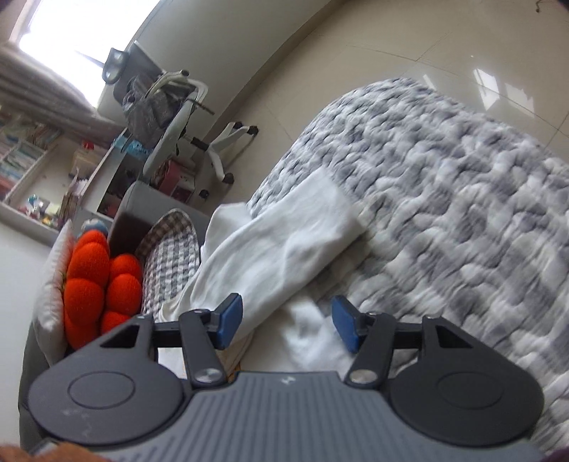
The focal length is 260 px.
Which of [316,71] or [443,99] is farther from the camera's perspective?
[316,71]

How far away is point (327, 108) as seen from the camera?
0.33 metres

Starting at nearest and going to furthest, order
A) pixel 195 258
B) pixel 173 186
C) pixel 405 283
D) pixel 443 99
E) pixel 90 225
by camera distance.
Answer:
pixel 405 283
pixel 443 99
pixel 195 258
pixel 90 225
pixel 173 186

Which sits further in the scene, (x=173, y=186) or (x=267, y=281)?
(x=173, y=186)

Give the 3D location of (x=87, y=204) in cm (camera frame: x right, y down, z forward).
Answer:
(-101.4, -16.4, 106.9)

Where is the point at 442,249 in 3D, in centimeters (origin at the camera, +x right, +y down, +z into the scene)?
(9.5, 0.8, 14.0)

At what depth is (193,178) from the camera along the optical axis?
2019 mm

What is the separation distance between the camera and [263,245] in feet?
0.75

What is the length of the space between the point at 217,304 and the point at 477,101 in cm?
80.2

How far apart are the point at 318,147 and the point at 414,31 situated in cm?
110.1

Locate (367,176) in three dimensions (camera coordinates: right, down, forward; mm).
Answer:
(67, -49, 207)

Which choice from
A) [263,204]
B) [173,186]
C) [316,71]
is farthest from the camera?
[173,186]

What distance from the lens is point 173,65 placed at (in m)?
1.56

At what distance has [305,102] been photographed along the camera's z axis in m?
1.20

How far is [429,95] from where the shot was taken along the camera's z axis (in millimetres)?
215

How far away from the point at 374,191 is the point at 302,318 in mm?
110

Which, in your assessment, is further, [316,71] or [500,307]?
[316,71]

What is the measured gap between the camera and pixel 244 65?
171.3cm

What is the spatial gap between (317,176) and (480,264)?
153mm

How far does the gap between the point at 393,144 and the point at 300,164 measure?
0.360 ft

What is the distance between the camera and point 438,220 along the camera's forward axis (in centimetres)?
14.9

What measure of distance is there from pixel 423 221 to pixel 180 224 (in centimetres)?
67.5

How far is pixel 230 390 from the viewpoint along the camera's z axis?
0.175ft
